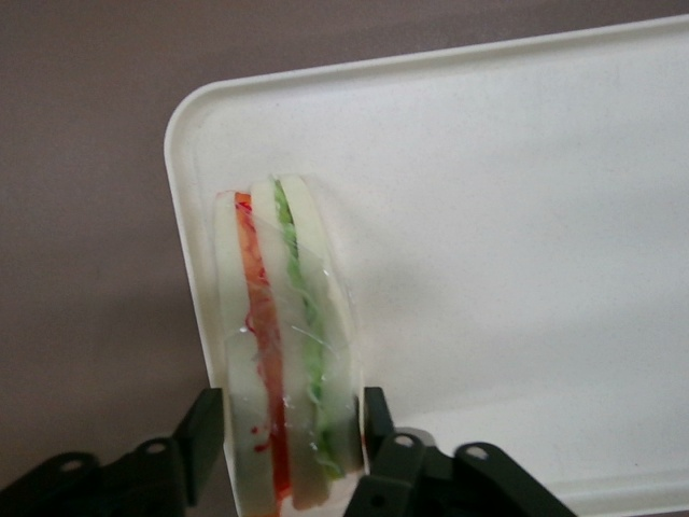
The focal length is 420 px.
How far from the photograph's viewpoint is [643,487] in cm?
25.1

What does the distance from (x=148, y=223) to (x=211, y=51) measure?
0.096 m

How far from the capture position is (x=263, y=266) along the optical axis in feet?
0.533

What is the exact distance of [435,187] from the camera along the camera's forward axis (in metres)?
0.220

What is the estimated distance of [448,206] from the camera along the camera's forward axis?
0.222 metres

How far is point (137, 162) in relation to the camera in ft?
0.727

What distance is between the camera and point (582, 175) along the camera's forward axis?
0.718 feet

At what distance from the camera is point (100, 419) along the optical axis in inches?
9.75

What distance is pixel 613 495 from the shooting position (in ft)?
0.825

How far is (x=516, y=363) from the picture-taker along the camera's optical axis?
9.36 inches

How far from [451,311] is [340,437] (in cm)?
10.4

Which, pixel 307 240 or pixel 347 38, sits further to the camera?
pixel 347 38

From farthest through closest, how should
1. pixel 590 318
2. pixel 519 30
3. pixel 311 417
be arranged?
pixel 590 318, pixel 519 30, pixel 311 417

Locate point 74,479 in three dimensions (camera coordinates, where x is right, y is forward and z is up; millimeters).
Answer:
(-64, 98, -51)

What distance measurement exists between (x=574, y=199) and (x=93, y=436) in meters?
0.308

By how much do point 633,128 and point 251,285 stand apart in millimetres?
208

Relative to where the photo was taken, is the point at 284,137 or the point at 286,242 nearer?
the point at 286,242

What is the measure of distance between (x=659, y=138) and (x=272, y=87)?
0.202 metres

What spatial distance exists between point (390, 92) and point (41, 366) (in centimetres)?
25.1

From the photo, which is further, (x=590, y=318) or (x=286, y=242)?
(x=590, y=318)

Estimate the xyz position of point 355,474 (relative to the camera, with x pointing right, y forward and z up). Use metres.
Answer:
(0.003, 0.158, -0.080)

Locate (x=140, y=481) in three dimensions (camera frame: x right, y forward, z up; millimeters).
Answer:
(-49, 97, -51)

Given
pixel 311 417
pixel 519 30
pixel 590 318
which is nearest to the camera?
pixel 311 417
